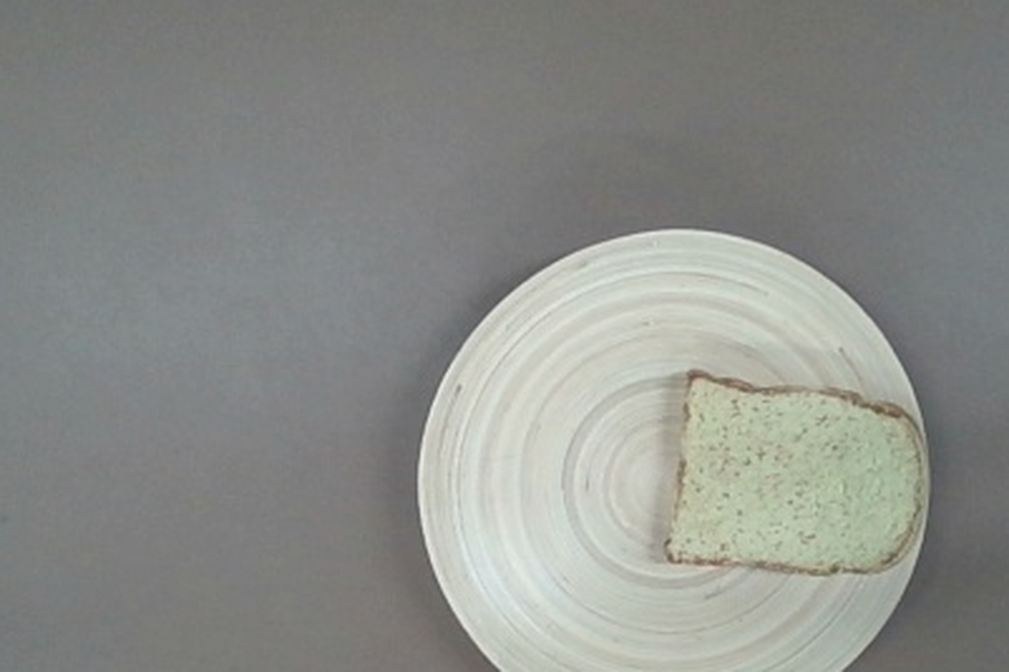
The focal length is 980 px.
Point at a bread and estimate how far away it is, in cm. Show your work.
Pixel: (801, 479)
Opposite edges: (680, 466), (925, 497)
Span in the image = sqrt((925 - 680)^2 + (497 - 466)^2) = 247 px
Physical span: about 14.4 cm
Distance = focal length * physical span / span in the image = 980 * 14.4 / 247 = 57.1 cm
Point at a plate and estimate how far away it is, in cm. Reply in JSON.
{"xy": [549, 454], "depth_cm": 61.0}
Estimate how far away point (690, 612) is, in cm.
61.7
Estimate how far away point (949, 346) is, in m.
0.609
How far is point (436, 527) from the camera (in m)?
0.595
